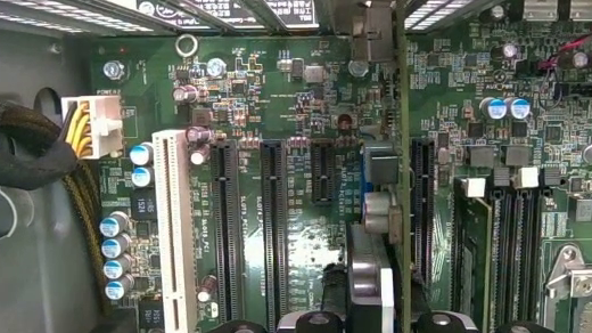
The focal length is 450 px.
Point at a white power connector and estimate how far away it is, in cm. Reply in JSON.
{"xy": [106, 108], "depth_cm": 17.1}
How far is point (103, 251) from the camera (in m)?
0.183
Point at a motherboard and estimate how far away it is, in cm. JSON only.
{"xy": [561, 194], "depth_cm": 19.4}
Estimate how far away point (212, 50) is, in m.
0.182
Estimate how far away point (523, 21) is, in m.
0.171
